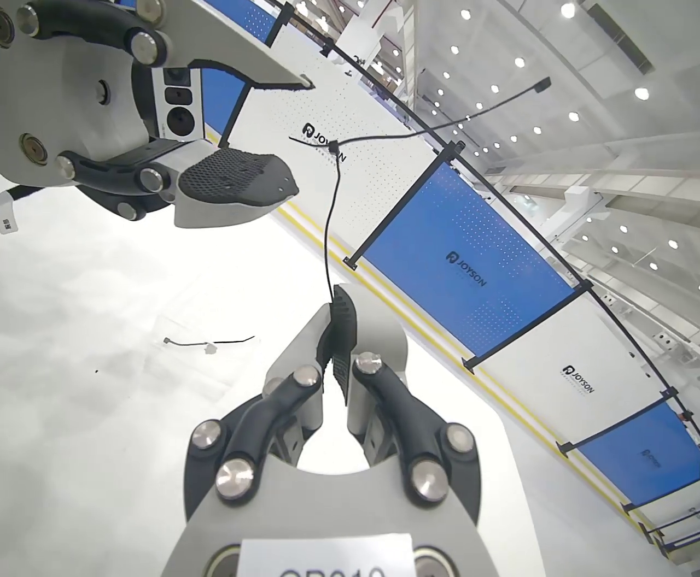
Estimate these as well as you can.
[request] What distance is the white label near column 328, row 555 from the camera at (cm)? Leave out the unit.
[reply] 4.7
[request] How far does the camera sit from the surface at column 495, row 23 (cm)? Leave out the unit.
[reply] 323.7
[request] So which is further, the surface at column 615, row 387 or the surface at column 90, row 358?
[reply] surface at column 615, row 387
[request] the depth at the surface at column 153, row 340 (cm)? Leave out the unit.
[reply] 24.6
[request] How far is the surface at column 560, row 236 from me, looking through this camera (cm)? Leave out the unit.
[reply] 415.5
